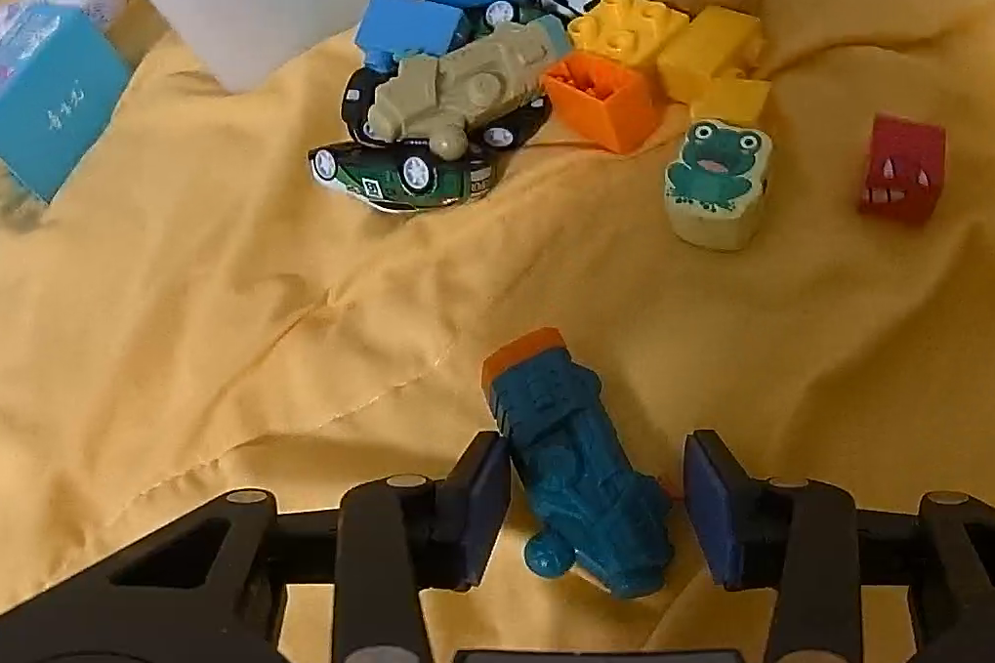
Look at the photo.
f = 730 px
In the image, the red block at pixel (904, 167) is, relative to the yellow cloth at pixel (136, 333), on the right.
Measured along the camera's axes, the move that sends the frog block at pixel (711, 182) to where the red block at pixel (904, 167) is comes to 4.8 centimeters right, 0.3 centimeters up and 1.4 centimeters back.
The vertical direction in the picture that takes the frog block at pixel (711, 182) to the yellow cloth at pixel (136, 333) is down.
